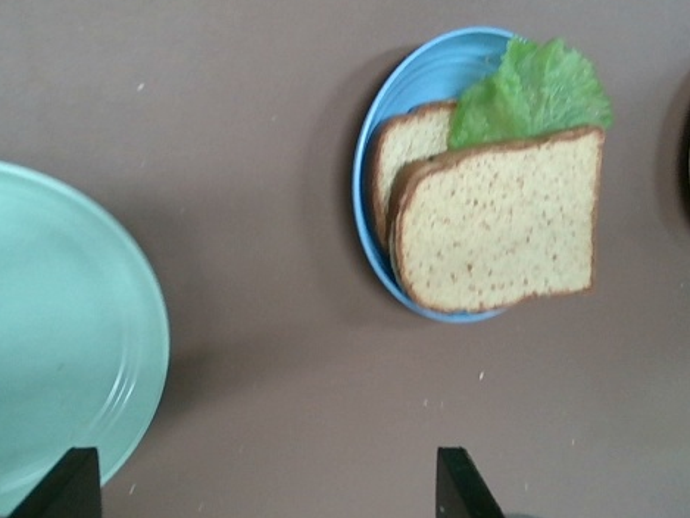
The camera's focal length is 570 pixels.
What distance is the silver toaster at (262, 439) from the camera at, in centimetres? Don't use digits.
Can't see any silver toaster
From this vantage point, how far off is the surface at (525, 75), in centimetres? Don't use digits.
Thirty-seven centimetres
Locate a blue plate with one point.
(427, 78)
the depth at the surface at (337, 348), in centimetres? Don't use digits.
Forty centimetres
